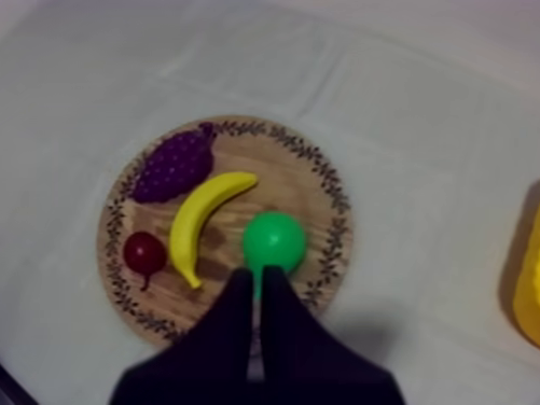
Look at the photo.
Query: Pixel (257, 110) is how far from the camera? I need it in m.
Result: 0.557 m.
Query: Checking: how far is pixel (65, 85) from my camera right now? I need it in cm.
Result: 62.9 cm.
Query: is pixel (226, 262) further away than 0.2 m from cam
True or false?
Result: True.
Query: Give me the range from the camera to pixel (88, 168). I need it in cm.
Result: 55.0 cm.
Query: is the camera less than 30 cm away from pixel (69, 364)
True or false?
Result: False.
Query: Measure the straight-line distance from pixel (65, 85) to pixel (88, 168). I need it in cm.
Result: 19.3 cm.
